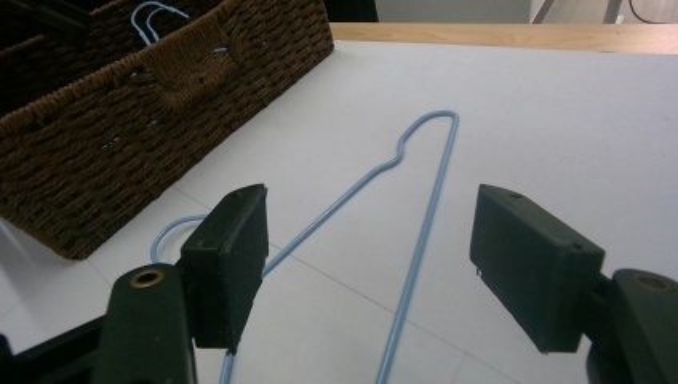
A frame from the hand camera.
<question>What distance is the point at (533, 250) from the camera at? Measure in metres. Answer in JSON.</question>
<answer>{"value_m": 0.077}</answer>
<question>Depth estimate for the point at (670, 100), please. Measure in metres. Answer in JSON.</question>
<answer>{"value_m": 0.247}</answer>
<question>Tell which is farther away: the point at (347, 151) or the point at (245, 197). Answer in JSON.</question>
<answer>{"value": "point at (347, 151)"}</answer>
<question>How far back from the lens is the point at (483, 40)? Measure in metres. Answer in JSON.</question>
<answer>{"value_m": 0.413}</answer>
